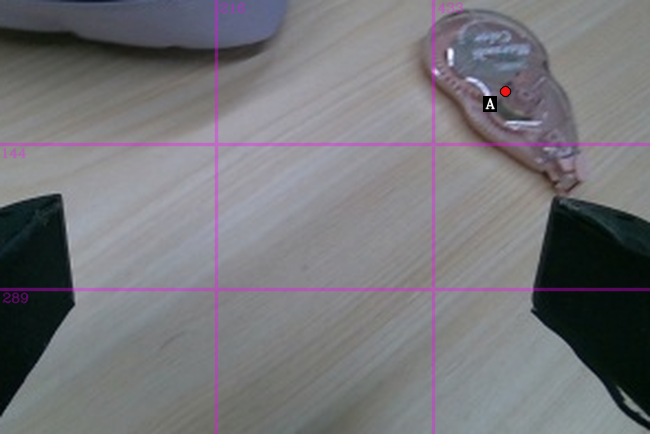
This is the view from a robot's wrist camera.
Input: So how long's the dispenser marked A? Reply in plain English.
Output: It comes to about 86 mm.
